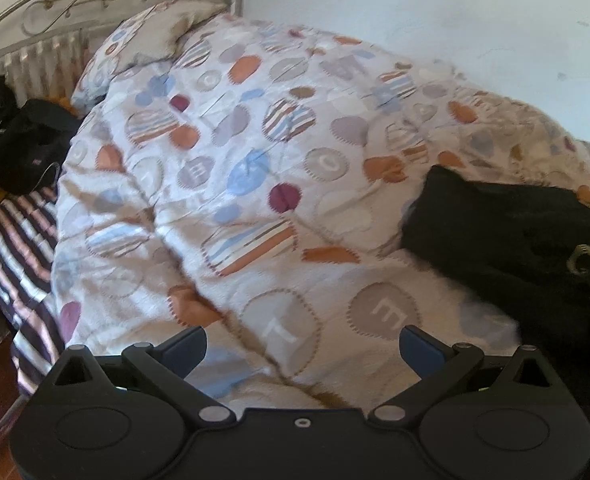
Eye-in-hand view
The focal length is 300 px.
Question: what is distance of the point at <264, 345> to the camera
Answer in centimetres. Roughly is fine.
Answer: Roughly 21 centimetres.

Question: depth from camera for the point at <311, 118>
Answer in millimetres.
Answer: Roughly 376 millimetres.

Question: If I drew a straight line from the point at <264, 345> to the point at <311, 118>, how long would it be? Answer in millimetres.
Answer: Roughly 294 millimetres.

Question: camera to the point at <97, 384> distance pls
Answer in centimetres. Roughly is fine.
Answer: Roughly 6 centimetres.

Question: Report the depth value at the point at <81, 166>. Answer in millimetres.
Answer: Roughly 391 millimetres.

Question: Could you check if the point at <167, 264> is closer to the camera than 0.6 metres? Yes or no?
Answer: Yes.

